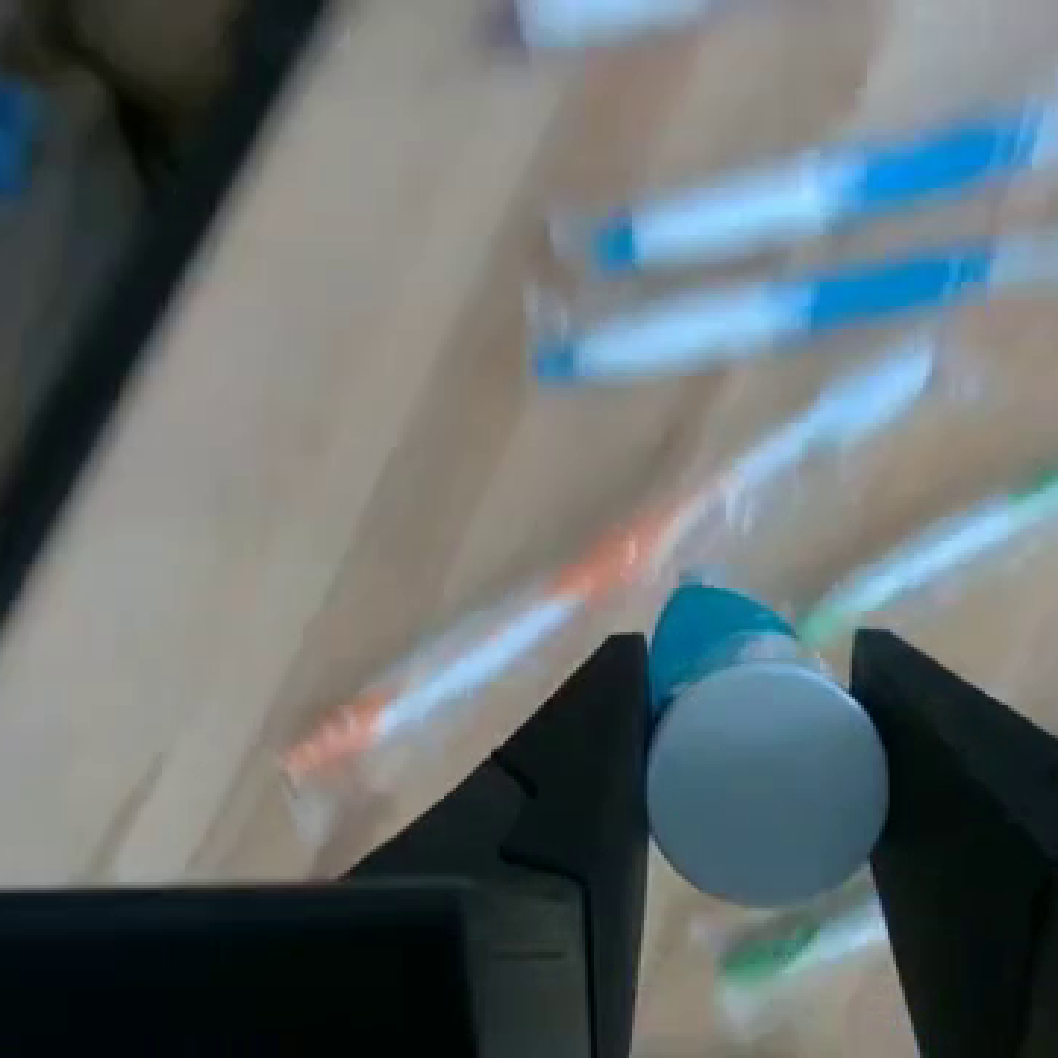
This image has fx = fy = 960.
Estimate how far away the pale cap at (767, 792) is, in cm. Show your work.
Physical size: about 2.2 cm
Edge pixels: (767, 662), (767, 906)
Size in pixels = 906 - 662 = 244 px
Depth = focal length * physical size / size in pixels = 960 * 2.2 / 244 = 8.7 cm
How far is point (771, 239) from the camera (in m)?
0.250
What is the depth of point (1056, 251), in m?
0.249
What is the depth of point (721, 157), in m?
0.253
